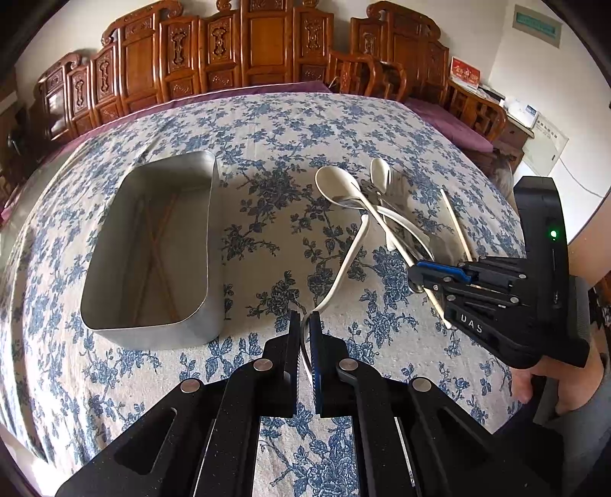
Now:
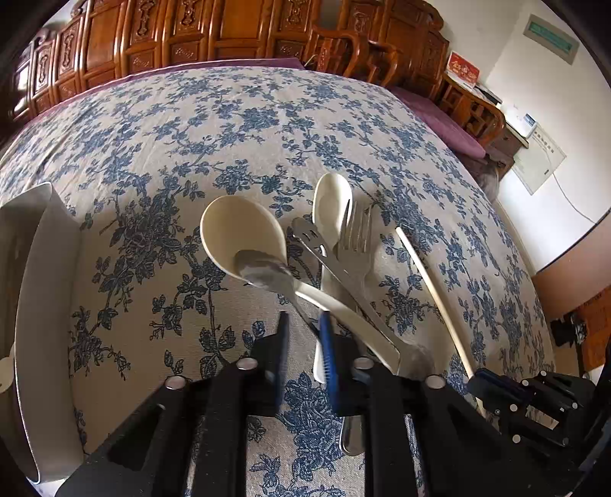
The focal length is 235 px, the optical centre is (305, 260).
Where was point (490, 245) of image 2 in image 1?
[486, 202]
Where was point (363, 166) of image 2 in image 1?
[393, 157]
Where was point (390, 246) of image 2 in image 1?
[415, 196]
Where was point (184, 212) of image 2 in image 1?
[297, 178]
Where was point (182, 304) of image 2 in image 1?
[309, 217]
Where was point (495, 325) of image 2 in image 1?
[494, 244]
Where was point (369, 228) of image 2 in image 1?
[401, 187]
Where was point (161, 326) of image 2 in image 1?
[298, 227]
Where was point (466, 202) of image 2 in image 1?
[466, 176]
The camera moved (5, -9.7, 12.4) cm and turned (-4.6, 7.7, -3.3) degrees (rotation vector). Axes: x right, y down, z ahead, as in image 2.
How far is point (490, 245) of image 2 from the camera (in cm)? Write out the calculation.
In image 1: (486, 202)
Lens distortion: too large to triangulate
Depth by eye ≈ 23.7 cm
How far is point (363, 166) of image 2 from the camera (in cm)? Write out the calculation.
In image 1: (393, 157)
Lens distortion: too large to triangulate
Depth by eye ≈ 24.0 cm
